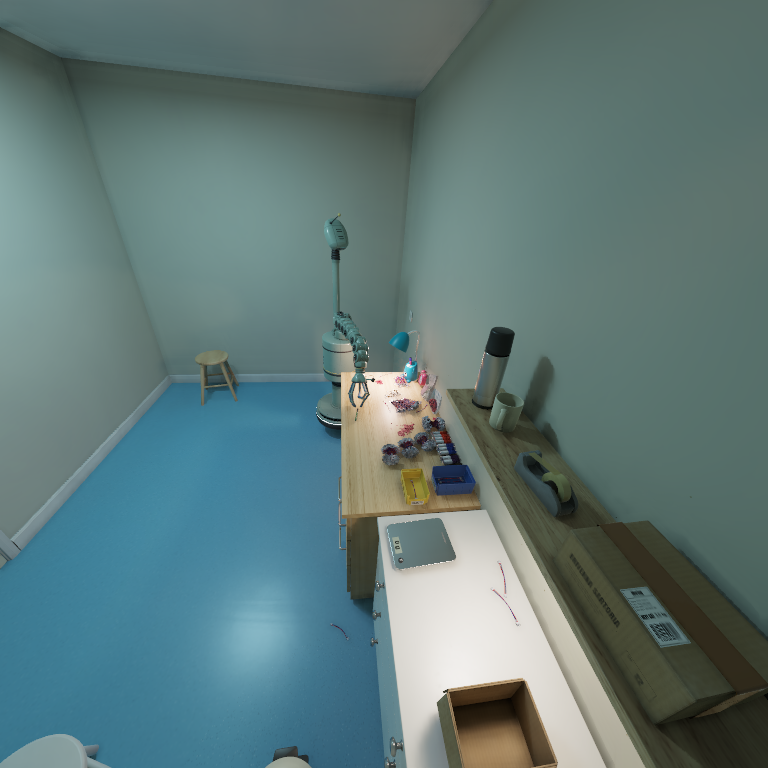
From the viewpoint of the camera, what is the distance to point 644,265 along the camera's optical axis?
0.611 meters

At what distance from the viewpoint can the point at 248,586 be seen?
169.0 centimetres

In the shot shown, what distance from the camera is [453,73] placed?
1617 mm

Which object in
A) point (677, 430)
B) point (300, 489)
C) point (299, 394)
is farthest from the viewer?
point (299, 394)

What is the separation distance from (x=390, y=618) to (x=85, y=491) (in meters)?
2.425

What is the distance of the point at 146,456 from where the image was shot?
2.447m

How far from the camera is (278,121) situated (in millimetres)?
2378

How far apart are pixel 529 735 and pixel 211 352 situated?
3.335m

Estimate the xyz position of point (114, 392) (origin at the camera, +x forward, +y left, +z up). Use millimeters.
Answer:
(2537, 2219, -70)

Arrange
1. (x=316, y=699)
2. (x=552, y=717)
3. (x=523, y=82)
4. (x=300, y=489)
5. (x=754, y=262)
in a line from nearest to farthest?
(x=754, y=262) < (x=552, y=717) < (x=523, y=82) < (x=316, y=699) < (x=300, y=489)

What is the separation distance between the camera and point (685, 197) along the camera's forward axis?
0.537 meters

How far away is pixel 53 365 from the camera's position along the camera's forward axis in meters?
2.003

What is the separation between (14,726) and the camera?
1.212m

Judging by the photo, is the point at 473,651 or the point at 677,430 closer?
the point at 677,430

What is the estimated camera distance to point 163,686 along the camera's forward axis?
4.376ft

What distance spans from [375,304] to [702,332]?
2.866 meters

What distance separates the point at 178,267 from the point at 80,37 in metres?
1.402

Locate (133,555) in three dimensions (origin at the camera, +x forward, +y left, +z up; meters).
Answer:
(1.793, 1.458, -0.998)

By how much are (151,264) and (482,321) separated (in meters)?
3.018

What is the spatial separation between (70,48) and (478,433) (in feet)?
10.902

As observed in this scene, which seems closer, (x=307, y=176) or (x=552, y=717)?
(x=552, y=717)

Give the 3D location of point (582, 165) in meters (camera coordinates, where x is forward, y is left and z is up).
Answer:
(0.764, -0.492, 0.542)

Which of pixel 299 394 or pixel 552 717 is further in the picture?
pixel 299 394
